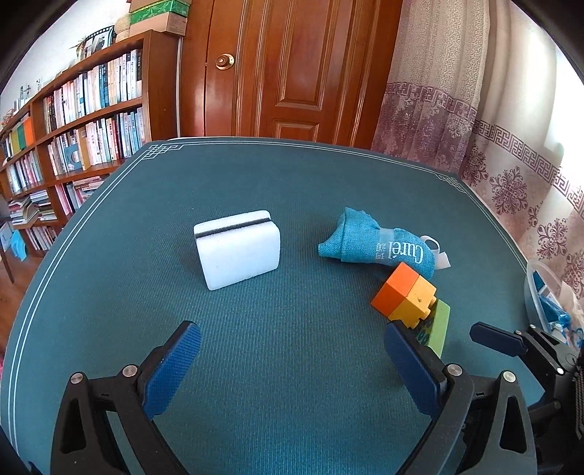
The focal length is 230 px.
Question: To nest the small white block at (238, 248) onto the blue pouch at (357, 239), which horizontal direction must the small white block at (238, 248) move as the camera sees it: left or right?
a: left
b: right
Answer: b

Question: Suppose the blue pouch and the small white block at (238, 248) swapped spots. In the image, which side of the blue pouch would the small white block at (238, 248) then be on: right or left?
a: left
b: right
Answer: b

